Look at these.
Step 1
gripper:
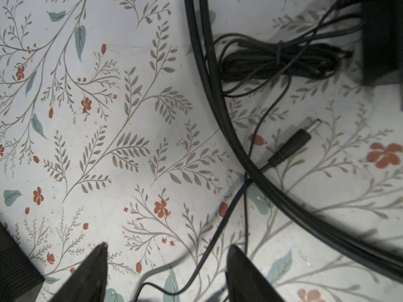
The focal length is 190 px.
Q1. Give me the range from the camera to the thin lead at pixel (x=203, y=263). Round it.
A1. 6 in

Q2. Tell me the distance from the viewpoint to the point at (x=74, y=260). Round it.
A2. 7 in

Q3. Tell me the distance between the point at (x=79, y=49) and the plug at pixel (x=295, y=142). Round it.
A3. 8 in

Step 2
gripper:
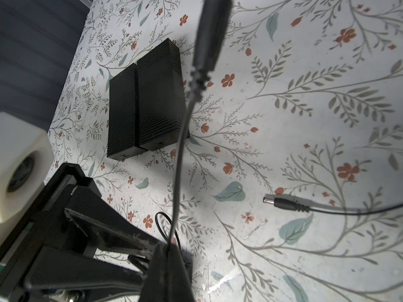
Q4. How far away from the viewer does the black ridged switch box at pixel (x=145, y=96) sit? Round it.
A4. 11 in

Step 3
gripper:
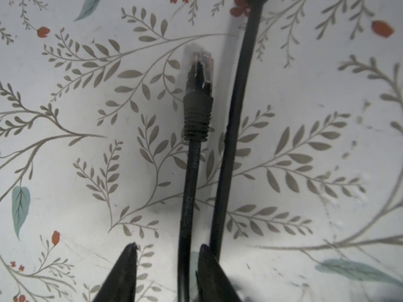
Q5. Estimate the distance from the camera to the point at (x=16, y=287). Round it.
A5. 4 in

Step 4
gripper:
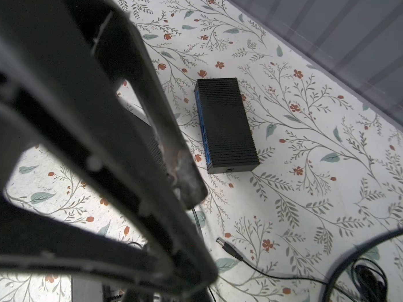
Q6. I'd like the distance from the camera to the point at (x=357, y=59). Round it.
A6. 16 in

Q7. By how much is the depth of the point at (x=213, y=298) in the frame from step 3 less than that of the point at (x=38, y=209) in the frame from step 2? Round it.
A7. 2 in

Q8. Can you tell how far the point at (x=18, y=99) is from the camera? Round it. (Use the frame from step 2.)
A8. 18 in

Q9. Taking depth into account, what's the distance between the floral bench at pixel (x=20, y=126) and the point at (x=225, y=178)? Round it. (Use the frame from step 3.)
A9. 5 in

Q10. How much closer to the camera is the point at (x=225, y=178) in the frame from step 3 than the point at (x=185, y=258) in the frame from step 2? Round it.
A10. 4 in

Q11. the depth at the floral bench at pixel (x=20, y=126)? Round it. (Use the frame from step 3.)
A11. 4 in

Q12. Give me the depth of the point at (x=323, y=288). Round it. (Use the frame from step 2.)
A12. 7 in

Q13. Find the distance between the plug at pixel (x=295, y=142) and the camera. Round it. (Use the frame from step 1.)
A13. 5 in

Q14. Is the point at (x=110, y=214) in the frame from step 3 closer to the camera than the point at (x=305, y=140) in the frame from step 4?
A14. Yes

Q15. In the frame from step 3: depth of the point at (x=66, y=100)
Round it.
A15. 4 in

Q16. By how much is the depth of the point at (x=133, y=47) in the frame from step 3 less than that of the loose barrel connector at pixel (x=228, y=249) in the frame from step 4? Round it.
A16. 6 in

